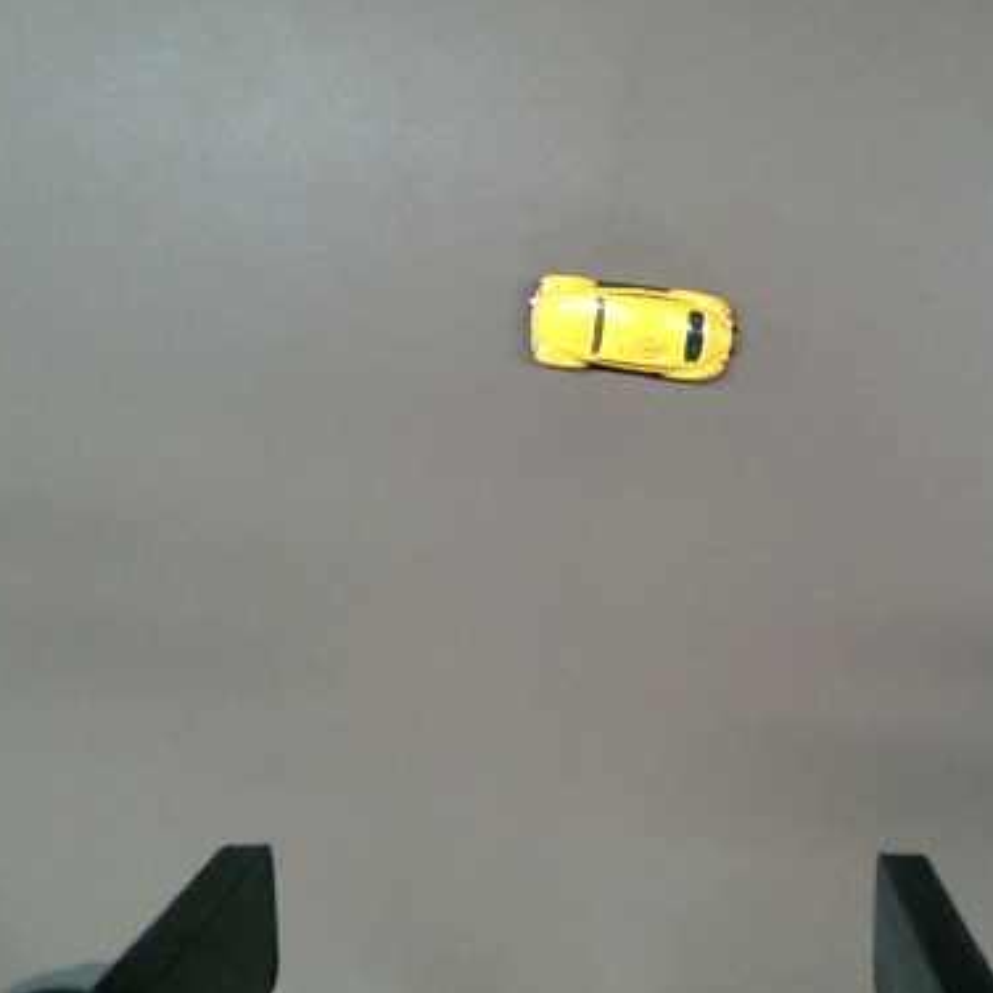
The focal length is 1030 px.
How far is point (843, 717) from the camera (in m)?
0.587
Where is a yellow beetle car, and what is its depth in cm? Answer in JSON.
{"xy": [672, 334], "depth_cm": 52.0}
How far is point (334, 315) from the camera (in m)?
0.563
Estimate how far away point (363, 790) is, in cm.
61.0
